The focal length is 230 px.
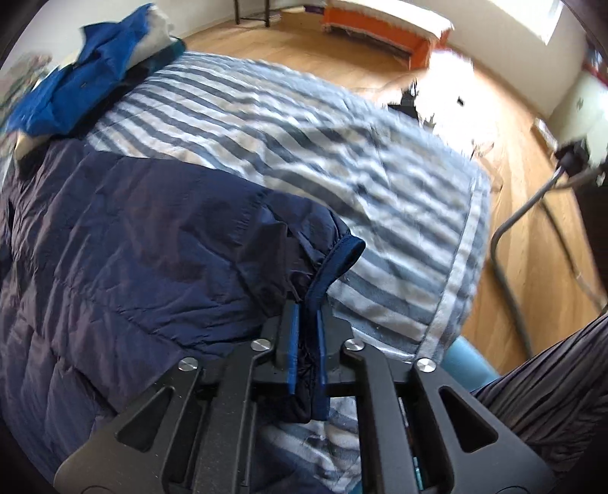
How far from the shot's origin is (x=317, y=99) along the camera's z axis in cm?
22.6

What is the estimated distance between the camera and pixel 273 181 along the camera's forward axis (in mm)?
173

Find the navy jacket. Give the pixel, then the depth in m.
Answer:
(133, 258), 0.130 m

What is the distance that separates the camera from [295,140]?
0.629ft

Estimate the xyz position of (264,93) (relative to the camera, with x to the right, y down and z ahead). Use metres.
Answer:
(-0.044, -0.167, 0.228)

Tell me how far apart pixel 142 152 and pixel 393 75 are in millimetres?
1202

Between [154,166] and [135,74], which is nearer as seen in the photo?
[154,166]

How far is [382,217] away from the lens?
166 millimetres

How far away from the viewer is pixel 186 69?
26.2cm

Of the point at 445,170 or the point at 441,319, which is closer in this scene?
the point at 441,319

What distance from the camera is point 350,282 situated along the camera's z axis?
14.3 cm

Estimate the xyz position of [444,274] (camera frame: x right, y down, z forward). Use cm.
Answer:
(10.2, 2.4, 14.7)

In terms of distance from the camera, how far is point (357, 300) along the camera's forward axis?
0.140 m

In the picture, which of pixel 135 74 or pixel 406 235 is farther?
pixel 135 74

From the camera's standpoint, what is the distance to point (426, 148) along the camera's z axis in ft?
0.681

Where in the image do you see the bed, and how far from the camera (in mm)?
(448, 266), 150 mm

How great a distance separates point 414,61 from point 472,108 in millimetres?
450

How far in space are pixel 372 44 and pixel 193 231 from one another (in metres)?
1.637

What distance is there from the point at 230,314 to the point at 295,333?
56 millimetres
